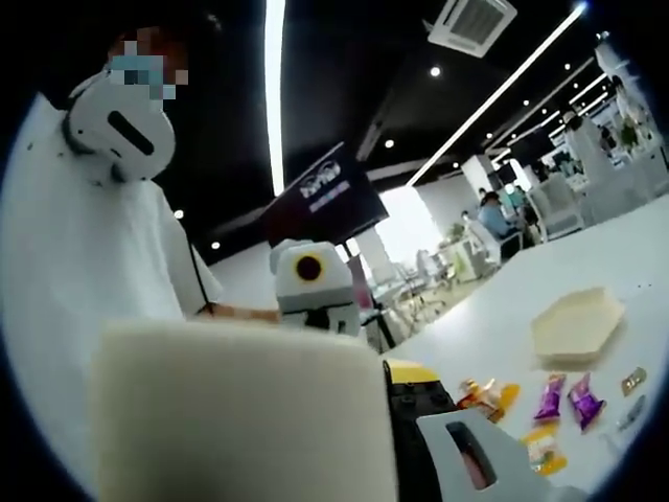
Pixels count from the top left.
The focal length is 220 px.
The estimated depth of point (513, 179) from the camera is 2.60 m.
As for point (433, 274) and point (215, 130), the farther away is point (433, 274).
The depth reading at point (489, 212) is 1.94 m.
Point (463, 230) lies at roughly 3.87 m from the camera.
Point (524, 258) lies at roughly 0.75 m from the camera.
